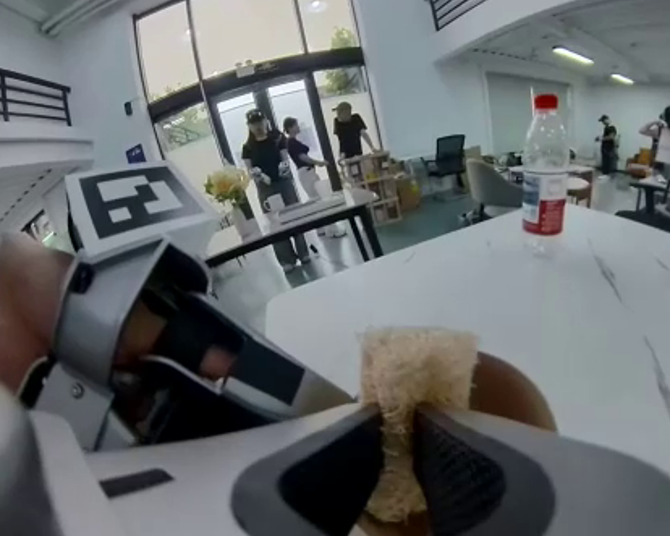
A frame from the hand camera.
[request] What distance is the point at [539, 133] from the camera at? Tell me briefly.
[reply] The point at [539, 133] has a depth from the camera of 0.22 m.
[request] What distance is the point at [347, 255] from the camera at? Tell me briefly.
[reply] The point at [347, 255] has a depth from the camera of 2.71 m.
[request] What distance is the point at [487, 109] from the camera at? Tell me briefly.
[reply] The point at [487, 109] has a depth from the camera of 3.69 m.
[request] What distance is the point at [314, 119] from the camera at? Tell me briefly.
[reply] The point at [314, 119] has a depth from the camera of 3.80 m.
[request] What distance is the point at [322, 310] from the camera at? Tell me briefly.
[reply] The point at [322, 310] has a depth from the camera of 0.34 m.
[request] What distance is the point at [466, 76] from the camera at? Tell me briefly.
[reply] The point at [466, 76] has a depth from the camera of 3.45 m.
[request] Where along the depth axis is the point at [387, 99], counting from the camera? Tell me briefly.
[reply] In this image, the depth of the point at [387, 99] is roughly 3.53 m.
